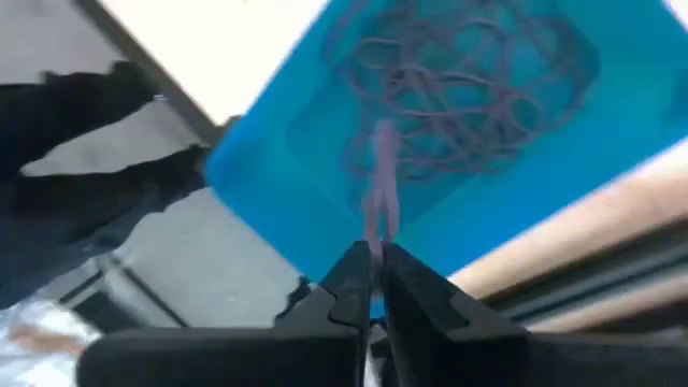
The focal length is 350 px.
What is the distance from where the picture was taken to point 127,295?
1780 mm

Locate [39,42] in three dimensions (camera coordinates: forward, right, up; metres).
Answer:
(1.247, -1.104, 0.553)

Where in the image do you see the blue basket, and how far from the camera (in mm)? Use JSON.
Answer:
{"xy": [269, 161], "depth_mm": 231}

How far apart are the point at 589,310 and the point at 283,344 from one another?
0.254 m

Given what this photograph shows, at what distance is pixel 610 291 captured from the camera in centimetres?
20.0

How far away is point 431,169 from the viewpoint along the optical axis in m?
0.214

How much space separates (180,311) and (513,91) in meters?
1.933

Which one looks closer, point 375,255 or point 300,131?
point 375,255

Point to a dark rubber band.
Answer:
(378, 194)

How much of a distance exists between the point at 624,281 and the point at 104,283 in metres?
2.161

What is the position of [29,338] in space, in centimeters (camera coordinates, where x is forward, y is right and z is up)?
(151.5, -138.4, -62.5)

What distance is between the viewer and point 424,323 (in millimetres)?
67

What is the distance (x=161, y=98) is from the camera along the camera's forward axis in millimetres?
246

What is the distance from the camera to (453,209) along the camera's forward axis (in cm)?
21.3

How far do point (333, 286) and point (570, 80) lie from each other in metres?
0.171

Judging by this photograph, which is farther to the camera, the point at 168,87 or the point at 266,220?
the point at 168,87

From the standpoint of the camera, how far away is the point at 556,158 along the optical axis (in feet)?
0.545

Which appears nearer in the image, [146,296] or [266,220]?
[266,220]

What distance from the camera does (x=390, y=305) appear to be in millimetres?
92
